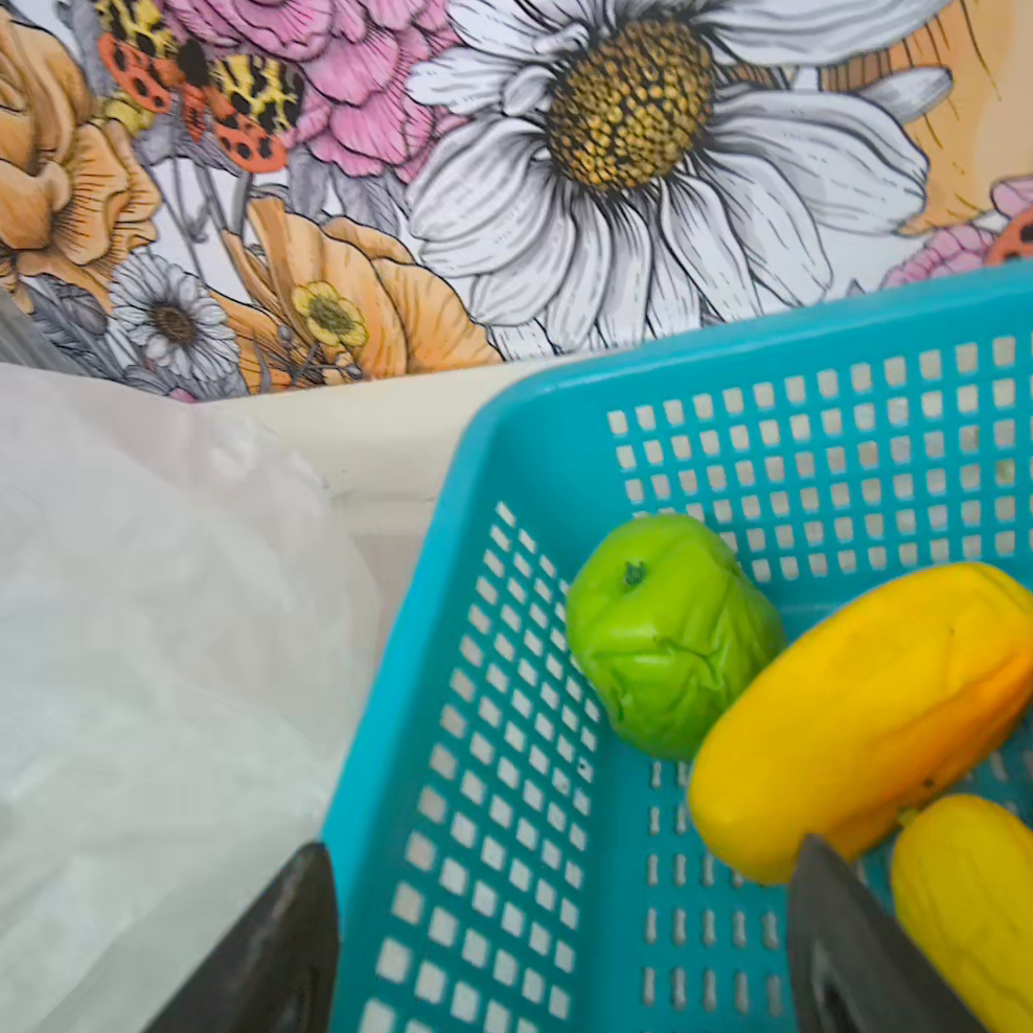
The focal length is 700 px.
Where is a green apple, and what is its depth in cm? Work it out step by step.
Location: (674, 629)
Endpoints: (603, 703), (728, 549)
Apparent span = √((728 - 603)² + (703 - 549)²) = 198 px
Physical span ≈ 6.1 cm
Depth = focal length · physical span / apparent span = 700 · 6.1 / 198 = 21.6 cm
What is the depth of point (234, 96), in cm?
46.6
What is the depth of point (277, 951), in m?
0.074
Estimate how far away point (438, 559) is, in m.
0.208
